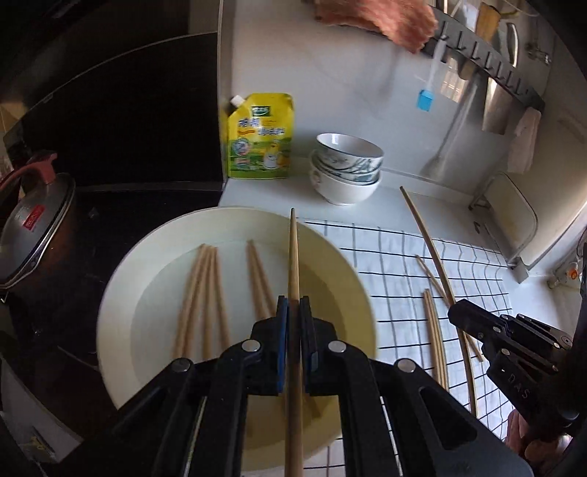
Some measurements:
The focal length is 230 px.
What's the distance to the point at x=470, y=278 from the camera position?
13.6 inches
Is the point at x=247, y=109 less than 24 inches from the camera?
Yes
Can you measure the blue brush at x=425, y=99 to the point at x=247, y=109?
12.6 inches
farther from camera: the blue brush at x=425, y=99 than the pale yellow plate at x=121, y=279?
Yes
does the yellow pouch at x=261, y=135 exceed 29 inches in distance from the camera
No
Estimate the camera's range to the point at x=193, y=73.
9.3 inches
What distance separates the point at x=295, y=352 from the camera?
3.8 inches
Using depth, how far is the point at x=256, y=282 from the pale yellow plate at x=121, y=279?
6.5 inches
